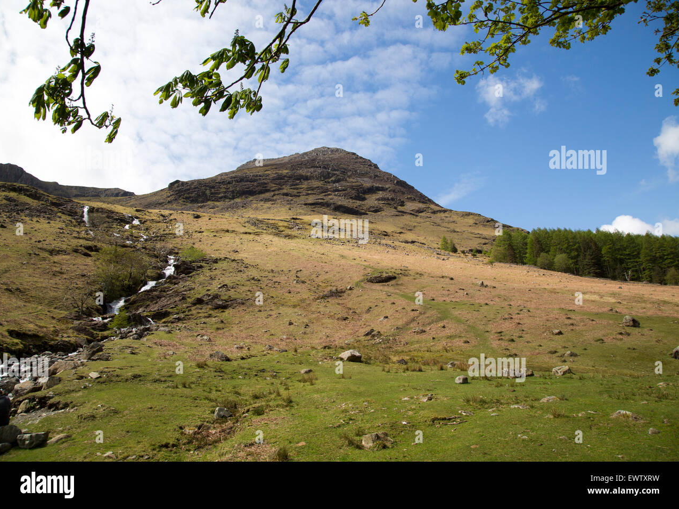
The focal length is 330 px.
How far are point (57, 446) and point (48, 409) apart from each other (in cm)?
363

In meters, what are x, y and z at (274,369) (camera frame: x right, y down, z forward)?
(-3.73, 6.61, 18.81)

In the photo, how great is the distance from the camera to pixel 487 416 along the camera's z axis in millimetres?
9172

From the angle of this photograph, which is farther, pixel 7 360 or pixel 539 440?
pixel 7 360

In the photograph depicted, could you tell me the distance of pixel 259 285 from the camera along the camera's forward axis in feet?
144

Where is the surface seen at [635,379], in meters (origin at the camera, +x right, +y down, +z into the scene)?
(11.70, 4.96, 12.91)

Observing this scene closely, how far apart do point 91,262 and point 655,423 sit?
2164 inches

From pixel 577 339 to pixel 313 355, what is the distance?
18867 mm

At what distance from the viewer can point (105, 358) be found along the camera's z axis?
56.6ft

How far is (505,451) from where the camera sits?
21.9 ft

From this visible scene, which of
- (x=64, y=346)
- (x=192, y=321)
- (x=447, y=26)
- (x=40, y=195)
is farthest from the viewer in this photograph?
(x=40, y=195)

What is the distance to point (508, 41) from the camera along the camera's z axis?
5.88m

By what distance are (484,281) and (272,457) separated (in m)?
46.7

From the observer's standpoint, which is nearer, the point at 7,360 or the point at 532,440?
the point at 532,440

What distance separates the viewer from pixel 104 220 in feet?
233

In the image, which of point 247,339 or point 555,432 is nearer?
point 555,432

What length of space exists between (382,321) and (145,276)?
3257 cm

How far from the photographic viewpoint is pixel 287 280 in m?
46.5

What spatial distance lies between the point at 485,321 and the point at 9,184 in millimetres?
97787

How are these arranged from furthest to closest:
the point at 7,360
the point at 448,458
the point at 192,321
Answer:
the point at 192,321 > the point at 7,360 > the point at 448,458

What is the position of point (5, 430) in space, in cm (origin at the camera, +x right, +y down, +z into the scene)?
(-852, 450, 834)

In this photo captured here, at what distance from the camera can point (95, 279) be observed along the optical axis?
39433 mm

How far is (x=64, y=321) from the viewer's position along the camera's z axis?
2855 centimetres
